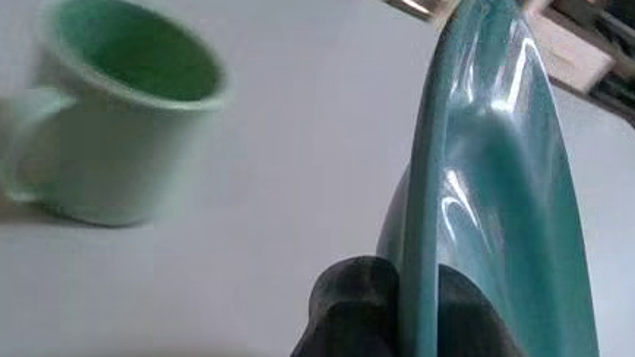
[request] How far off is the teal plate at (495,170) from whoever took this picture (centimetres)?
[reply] About 20.0 centimetres.
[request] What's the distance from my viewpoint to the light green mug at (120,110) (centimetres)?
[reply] About 23.6 centimetres.
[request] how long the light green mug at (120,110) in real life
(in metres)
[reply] About 0.108 metres.
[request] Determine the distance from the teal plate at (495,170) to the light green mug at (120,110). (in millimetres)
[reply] About 147 millimetres.
